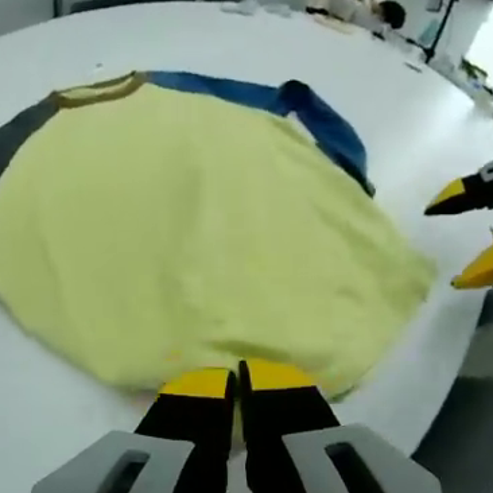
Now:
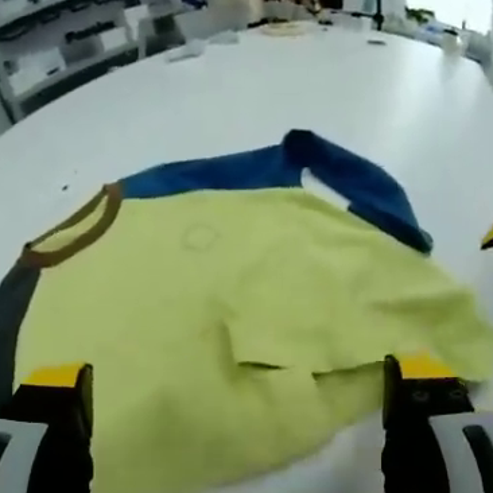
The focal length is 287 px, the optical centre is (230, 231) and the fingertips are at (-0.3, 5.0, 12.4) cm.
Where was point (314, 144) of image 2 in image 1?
[306, 95]
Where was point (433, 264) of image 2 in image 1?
[374, 205]
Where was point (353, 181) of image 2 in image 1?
[325, 126]
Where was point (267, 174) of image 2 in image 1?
[262, 102]
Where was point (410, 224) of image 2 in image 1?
[360, 170]
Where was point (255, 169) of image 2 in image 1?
[254, 96]
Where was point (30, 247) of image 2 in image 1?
[56, 93]
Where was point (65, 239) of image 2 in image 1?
[89, 93]
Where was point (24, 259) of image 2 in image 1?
[48, 99]
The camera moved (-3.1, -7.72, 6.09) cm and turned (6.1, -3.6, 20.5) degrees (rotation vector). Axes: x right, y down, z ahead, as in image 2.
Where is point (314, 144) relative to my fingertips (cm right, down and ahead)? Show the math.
Match in image 1: (306, 95)
Lens distortion: too large to triangulate
Depth ≈ 29.7 cm
Right of the camera ≈ 9.2 cm
Down from the camera ≈ -9.6 cm
Offset = (right, down, depth) - fingertips = (9.2, -9.6, 29.7) - (-0.3, 5.0, 12.4) = (9.5, -14.6, 17.3) cm
Would the fingertips close on that exact spot? no
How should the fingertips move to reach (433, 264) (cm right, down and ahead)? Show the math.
Match in image 1: (374, 205)
Lens distortion: too large to triangulate
Depth ≈ 20.0 cm
Right of the camera ≈ 17.3 cm
Down from the camera ≈ 2.8 cm
Offset = (right, down, depth) - fingertips = (17.3, 2.8, 20.0) - (-0.3, 5.0, 12.4) = (17.6, -2.2, 7.6) cm
Would the fingertips close on that exact spot? no
